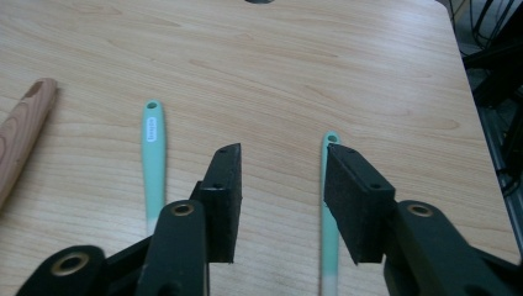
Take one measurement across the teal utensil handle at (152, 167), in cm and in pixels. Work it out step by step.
True size ~ 1.4 cm
Endpoints: (143, 167), (164, 167)
Size in pixels = 164 - 143 = 21 px
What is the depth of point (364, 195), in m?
0.071
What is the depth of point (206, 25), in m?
0.301
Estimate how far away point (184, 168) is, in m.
0.195
